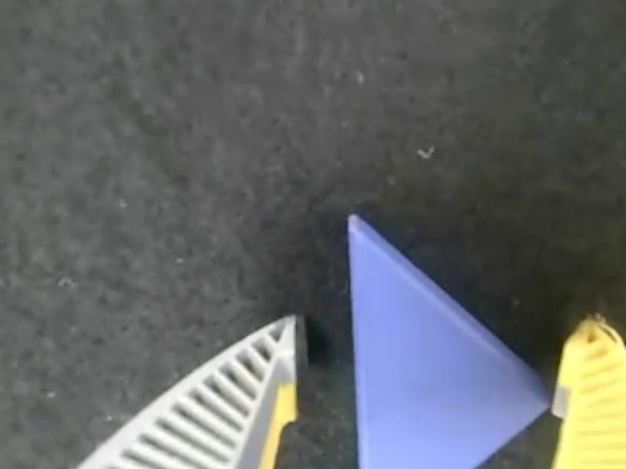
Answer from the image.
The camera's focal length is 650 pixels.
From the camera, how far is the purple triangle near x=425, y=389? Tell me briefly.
It's about 114 mm away.
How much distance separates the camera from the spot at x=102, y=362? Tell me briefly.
Estimated at 121 mm.
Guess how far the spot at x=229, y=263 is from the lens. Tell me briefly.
Maybe 114 mm.
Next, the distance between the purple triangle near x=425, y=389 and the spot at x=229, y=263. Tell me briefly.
About 41 mm.
